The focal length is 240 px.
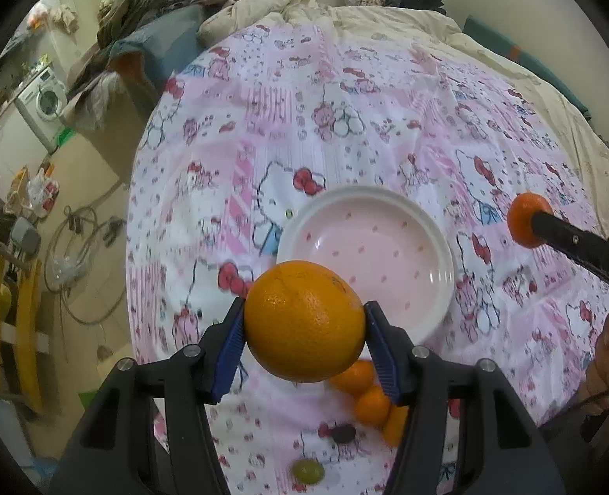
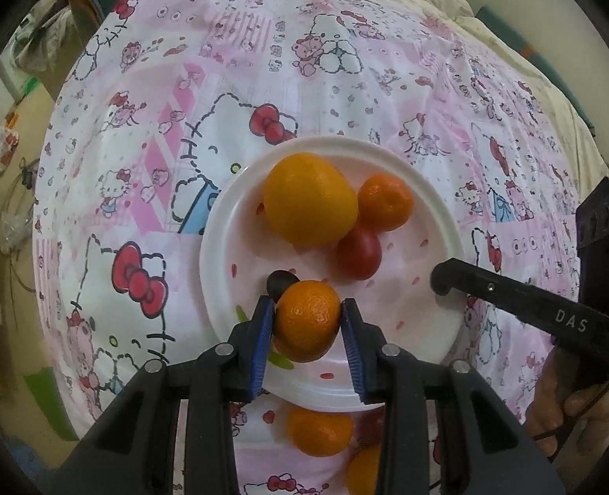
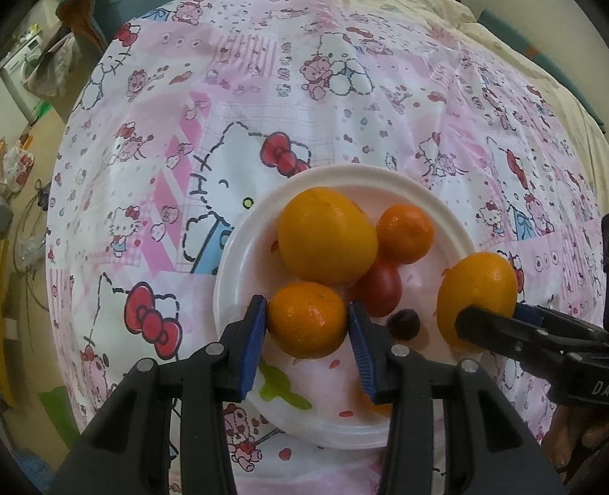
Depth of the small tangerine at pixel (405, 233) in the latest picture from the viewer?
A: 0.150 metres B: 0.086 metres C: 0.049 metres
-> A: 0.150 metres
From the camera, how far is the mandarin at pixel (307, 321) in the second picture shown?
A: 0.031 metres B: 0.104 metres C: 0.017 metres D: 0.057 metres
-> B: 0.104 metres
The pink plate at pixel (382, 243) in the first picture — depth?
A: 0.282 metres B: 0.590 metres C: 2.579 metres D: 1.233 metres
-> A: 0.282 metres
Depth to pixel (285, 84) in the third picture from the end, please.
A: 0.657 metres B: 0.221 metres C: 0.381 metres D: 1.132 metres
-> C: 0.381 metres
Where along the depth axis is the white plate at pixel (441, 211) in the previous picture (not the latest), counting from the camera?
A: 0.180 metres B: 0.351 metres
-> A: 0.180 metres
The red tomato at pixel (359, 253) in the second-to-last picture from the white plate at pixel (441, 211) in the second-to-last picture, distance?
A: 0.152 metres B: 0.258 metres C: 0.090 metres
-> C: 0.090 metres
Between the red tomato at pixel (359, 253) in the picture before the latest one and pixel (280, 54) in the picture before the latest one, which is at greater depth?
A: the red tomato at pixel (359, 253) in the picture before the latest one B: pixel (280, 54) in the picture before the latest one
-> B: pixel (280, 54) in the picture before the latest one
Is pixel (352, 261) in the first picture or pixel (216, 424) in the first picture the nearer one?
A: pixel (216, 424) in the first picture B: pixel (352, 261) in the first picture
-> A: pixel (216, 424) in the first picture
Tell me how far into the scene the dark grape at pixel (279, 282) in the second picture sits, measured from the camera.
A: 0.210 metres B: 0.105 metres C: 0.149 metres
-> C: 0.149 metres
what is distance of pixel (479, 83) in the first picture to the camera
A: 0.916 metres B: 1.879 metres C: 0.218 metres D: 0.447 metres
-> D: 0.447 metres
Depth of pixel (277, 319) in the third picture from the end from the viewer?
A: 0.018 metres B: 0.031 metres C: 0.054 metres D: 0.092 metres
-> D: 0.092 metres
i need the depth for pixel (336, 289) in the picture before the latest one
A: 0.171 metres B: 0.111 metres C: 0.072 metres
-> A: 0.171 metres
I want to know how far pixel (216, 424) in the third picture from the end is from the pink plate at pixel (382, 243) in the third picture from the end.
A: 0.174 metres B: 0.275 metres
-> B: 0.275 metres
